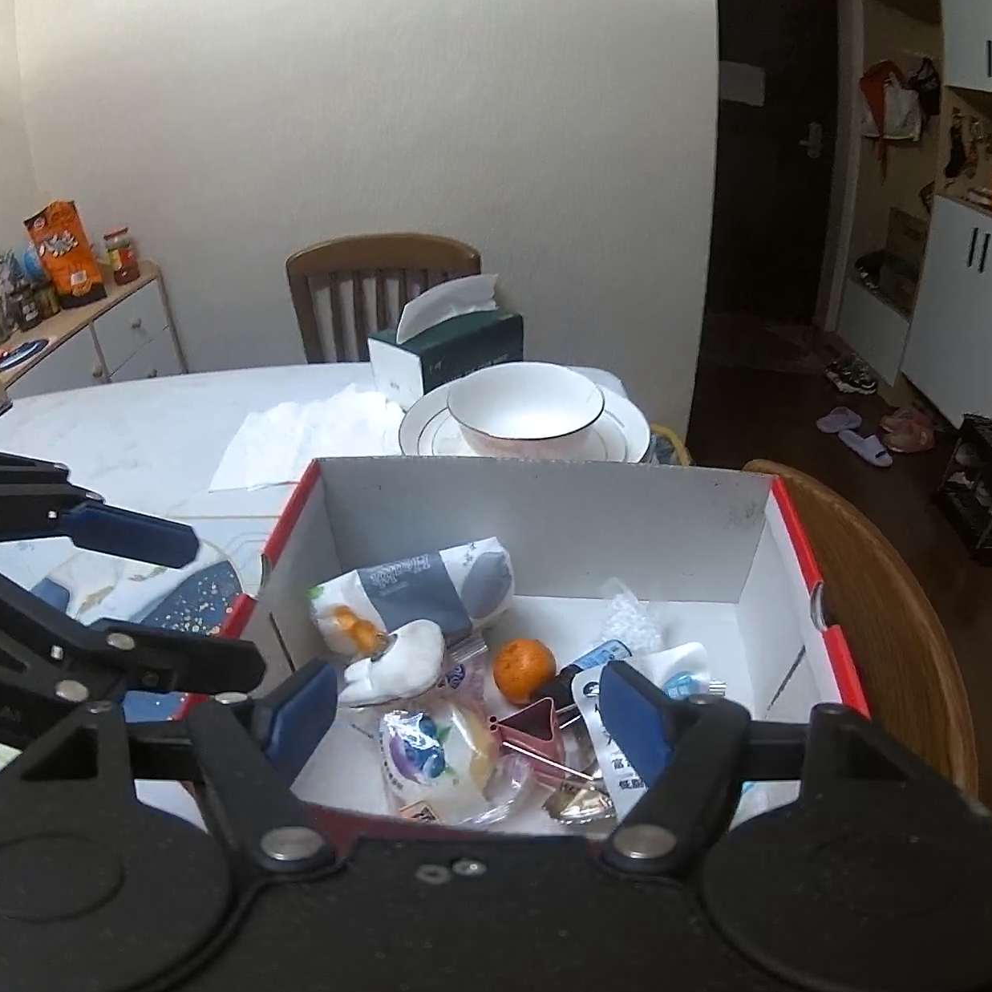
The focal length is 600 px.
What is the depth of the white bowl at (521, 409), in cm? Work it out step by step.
Real span: about 11.4 cm
Opposite edges: (447, 408), (602, 411)
Span in pixels = sqrt((602 - 447)^2 + (411 - 408)^2) = 155 px
Distance from the camera = focal length * real span / span in pixels = 600 * 11.4 / 155 = 44.1 cm
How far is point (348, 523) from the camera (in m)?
0.38
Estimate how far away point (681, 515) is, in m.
0.34
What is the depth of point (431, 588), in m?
0.32
